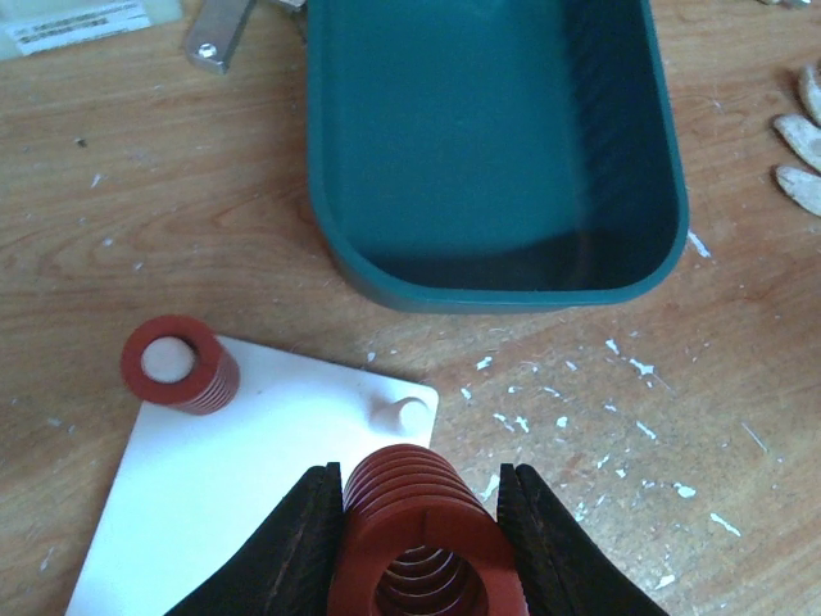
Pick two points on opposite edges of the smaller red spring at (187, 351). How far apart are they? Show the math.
Real size ≈ 2.8 cm
Edges: (166, 404), (199, 322)
Size in the image = sqrt((199 - 166)^2 + (404 - 322)^2) = 88 px
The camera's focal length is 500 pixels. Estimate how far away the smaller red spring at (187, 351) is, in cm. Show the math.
Depth = focal length * real size / size in the image = 500 * 2.8 / 88 = 15.9 cm
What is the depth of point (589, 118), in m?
0.282
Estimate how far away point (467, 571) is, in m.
0.091
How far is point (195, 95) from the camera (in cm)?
25.4
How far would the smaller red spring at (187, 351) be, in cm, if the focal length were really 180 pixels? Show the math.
Depth = focal length * real size / size in the image = 180 * 2.8 / 88 = 5.7 cm
